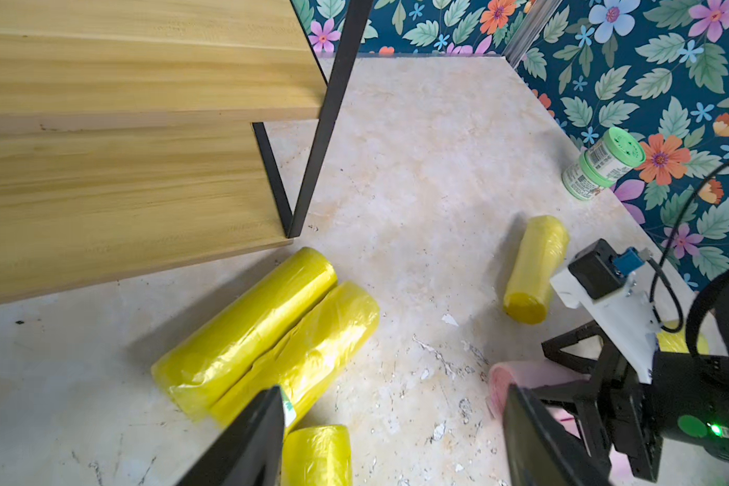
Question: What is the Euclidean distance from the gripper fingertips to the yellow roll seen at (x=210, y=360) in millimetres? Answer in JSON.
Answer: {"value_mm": 204}

